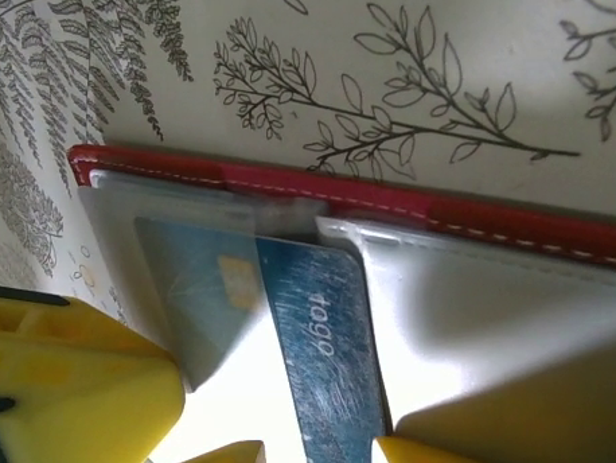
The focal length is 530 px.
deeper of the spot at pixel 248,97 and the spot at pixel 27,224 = the spot at pixel 27,224
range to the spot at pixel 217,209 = 9.5 centimetres
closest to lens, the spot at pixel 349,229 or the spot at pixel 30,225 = the spot at pixel 349,229
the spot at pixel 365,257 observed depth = 7.6 centimetres
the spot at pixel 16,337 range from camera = 11.4 centimetres
